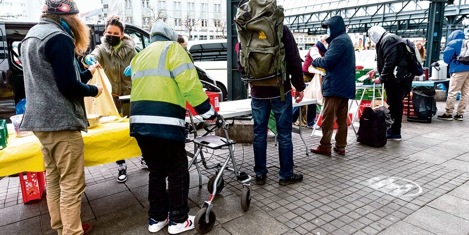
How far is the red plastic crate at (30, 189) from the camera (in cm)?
347.1
